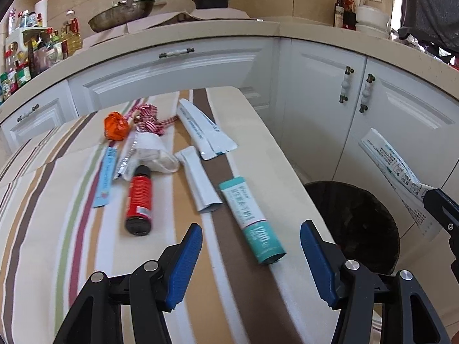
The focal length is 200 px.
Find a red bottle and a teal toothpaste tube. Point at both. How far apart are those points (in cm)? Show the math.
Red bottle: pixel (138, 223), depth ~ 13.0 cm
Teal toothpaste tube: pixel (266, 247), depth ~ 12.5 cm
Offset across the image ~ 9.7 cm
Depth offset = 13.0 - 12.5 = 0.5 cm
Straight-line distance = sqrt(offset across the image**2 + depth offset**2) = sqrt(9.7**2 + 0.5**2) = 9.7 cm
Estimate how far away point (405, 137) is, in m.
0.391
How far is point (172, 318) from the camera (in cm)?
9.5
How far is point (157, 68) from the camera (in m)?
0.527
